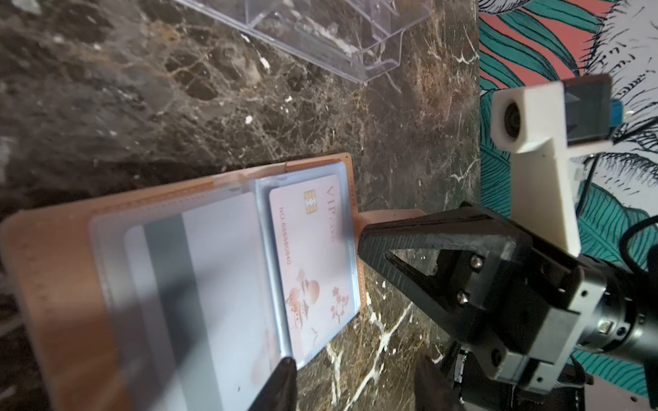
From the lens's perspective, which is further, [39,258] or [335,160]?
[335,160]

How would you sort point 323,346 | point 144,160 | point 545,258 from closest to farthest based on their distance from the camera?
point 144,160
point 545,258
point 323,346

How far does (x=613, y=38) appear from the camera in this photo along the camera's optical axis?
456 mm

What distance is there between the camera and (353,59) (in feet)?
0.653

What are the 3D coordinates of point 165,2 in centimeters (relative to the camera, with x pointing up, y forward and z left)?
(6.9, 11.1, 5.9)

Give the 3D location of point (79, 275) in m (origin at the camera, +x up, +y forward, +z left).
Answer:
(-0.019, 0.088, 0.070)

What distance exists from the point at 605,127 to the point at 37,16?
8.81 inches

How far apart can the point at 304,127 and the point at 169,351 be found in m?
0.116

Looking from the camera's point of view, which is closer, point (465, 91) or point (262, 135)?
point (262, 135)

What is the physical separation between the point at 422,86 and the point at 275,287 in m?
0.258

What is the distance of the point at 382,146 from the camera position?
23.8 centimetres

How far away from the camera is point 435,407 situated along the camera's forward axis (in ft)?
0.225

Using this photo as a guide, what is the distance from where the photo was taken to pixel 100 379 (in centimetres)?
9.2

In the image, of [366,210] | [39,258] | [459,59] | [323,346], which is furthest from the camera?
[459,59]

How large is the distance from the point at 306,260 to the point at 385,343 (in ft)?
0.460

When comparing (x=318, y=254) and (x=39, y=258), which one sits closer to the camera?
(x=39, y=258)

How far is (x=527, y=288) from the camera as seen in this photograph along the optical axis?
0.458 feet

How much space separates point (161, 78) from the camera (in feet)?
0.362

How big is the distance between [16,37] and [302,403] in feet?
0.609

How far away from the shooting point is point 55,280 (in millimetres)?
84

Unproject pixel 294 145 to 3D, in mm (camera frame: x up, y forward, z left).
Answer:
(31, 162, 18)

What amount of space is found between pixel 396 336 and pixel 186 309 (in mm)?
210

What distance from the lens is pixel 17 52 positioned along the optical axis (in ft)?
0.275
